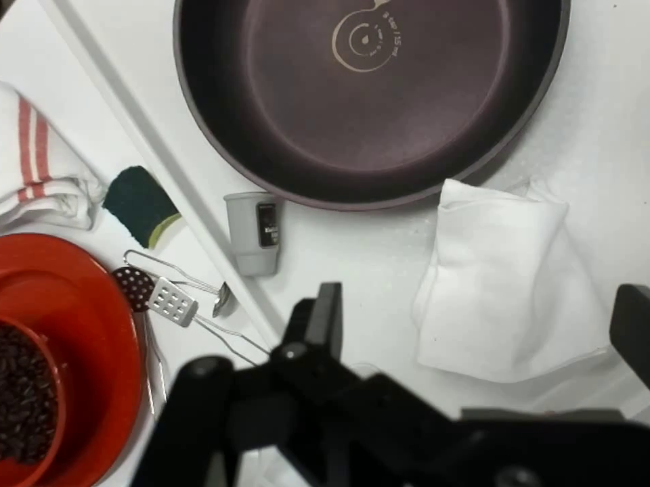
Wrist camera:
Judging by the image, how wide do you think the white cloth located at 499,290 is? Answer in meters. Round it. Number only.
0.13

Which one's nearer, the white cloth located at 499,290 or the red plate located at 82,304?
white cloth

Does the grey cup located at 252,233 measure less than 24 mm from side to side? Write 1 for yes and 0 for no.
0

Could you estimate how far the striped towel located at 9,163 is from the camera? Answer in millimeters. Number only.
479

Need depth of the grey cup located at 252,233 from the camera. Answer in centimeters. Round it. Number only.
42

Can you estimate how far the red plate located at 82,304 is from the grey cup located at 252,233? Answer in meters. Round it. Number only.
0.21

